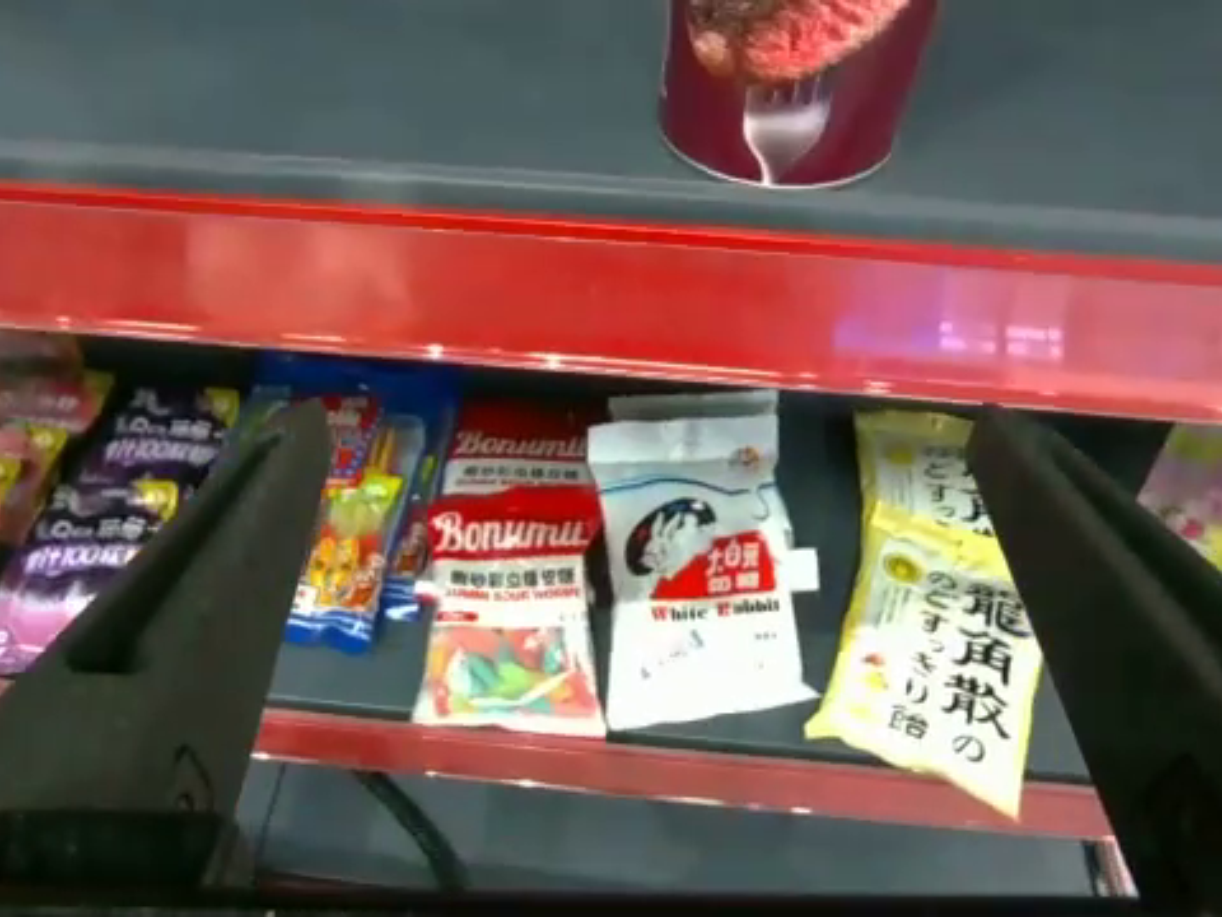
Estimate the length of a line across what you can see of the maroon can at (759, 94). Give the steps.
Real size: about 5.8 cm
Edge pixels: (663, 94), (907, 94)
Size in pixels = 907 - 663 = 244 px
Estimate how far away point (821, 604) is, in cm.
60.4
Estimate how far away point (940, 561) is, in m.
0.611
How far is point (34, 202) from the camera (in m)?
0.213
